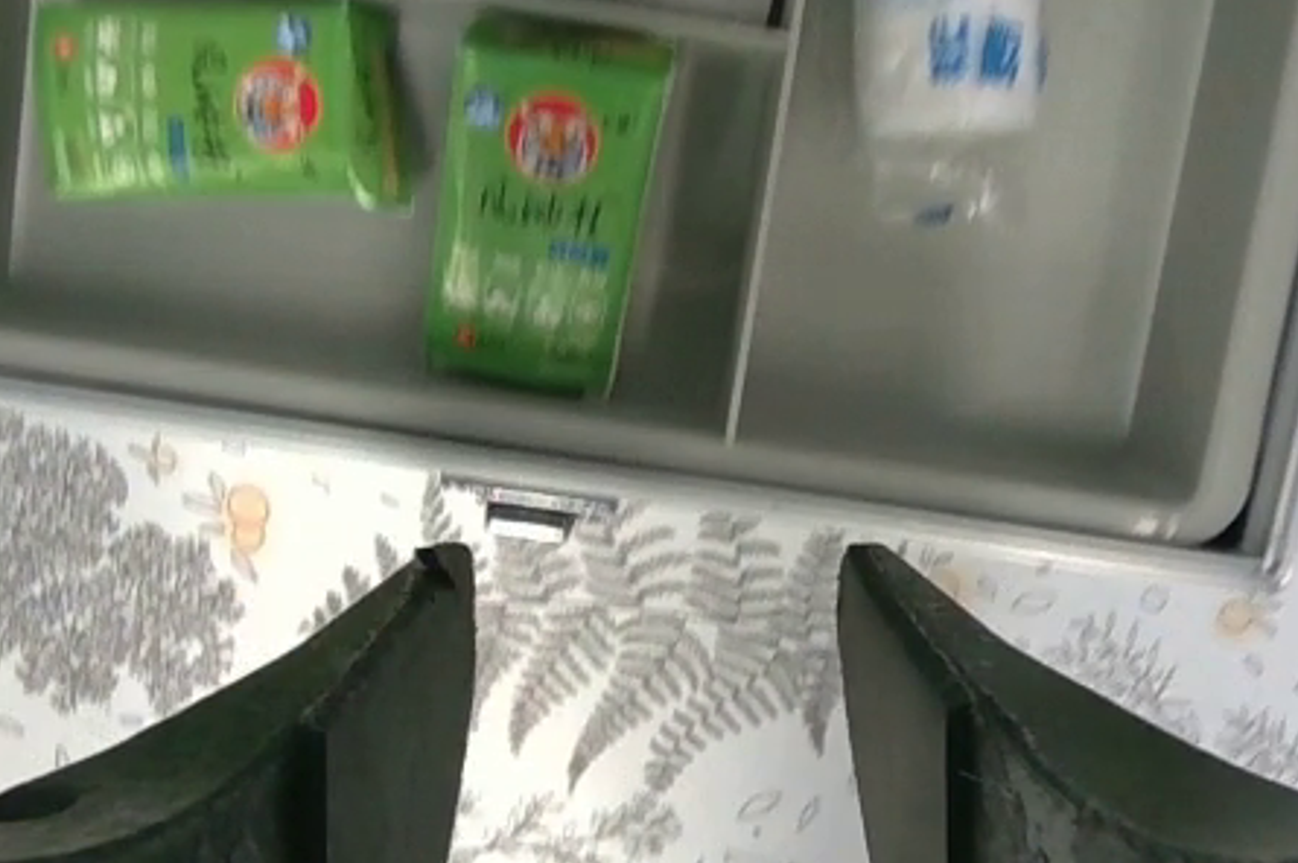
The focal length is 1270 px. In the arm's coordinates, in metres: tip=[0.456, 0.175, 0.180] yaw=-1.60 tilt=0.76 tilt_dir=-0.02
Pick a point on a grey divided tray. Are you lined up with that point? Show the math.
Grey divided tray: pixel (1034, 377)
Spot straight below the gripper: (661, 490)
Gap right in the picture: about 0.072 m
Gap up in the picture: about 0.015 m
Picture right, in the arm's axes = (cos(yaw), sin(yaw)) = (cos(-1.60), sin(-1.60)) = (-0.029, -1.000)
Picture up, in the arm's axes = (-sin(yaw), cos(yaw)) = (1.000, -0.029)
Move = gap right * picture right + gap up * picture up = 0.072 * (-0.029, -1.000) + 0.015 * (1.000, -0.029) = (0.013, -0.072) m
New position = tip + move = (0.456, 0.175) + (0.013, -0.072) = (0.469, 0.103) m
Length of the move = sqrt(0.013^2 + (-0.072)^2) = 0.073 m
Lined up (within 0.02 m)? 0.073 >= 0.02, so no
